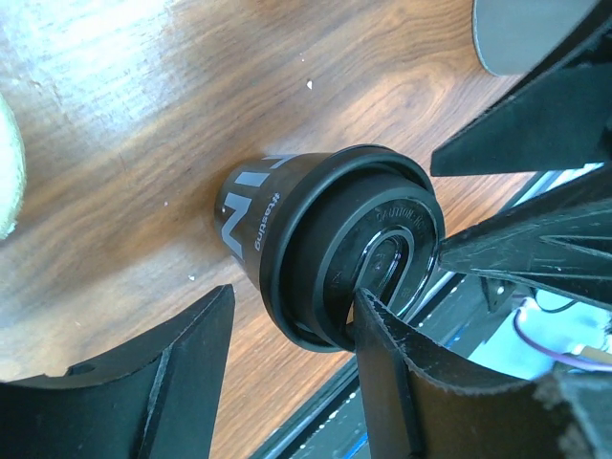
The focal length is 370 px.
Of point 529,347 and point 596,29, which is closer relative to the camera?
point 596,29

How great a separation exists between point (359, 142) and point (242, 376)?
0.603 feet

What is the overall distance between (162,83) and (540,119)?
6.82 inches

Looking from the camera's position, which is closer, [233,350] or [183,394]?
[183,394]

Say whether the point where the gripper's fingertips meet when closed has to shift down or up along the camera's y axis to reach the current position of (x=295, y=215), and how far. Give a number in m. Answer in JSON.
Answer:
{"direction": "up", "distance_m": 0.030}

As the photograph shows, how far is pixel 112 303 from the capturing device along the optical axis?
194 millimetres

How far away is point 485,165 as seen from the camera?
6.90 inches

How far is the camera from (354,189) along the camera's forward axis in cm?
13.1

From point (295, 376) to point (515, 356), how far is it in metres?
0.41

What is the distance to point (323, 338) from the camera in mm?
136

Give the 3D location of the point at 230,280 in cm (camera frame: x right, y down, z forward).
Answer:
(-5.1, 3.0, 23.3)

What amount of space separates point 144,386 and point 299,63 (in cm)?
20.4

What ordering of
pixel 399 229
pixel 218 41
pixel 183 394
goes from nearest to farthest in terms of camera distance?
pixel 183 394, pixel 399 229, pixel 218 41

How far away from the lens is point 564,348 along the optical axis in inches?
26.83

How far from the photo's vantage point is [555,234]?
119 millimetres

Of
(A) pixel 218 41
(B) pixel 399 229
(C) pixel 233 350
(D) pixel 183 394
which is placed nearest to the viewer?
(D) pixel 183 394

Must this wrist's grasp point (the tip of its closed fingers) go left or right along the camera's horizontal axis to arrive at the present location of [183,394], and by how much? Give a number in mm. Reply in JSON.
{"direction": "left", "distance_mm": 22}

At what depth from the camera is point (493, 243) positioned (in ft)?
0.42

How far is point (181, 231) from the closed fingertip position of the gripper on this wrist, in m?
0.09

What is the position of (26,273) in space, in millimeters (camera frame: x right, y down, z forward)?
(-131, 19, 168)

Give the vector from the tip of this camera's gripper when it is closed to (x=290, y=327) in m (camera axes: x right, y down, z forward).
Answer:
(0.000, 0.011, -0.011)

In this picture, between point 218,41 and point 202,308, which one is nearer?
point 202,308

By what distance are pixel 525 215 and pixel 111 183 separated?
178 mm

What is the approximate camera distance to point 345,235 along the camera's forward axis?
130mm

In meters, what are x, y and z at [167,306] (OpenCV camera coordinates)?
(-0.083, 0.042, 0.213)

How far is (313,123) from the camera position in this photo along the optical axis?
0.786 feet

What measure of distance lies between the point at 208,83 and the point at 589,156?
18.6cm
